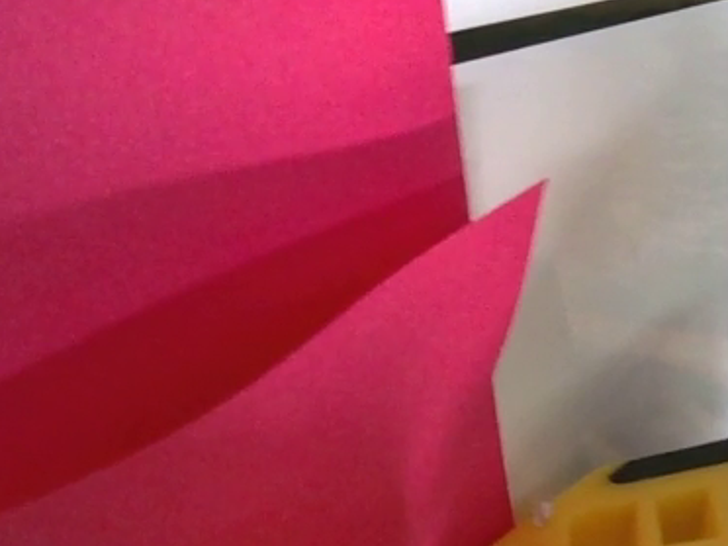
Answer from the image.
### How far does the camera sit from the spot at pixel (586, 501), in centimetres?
That's 11.7 cm.

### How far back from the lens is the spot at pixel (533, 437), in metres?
Depth: 0.124 m.

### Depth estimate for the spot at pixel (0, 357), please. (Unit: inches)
Somewhere near 2.8 in.

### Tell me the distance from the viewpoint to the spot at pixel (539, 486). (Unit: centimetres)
It's about 12.8 cm away.

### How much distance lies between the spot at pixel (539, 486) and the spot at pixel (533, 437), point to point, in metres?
0.010 m

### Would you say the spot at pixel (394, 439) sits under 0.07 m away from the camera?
No

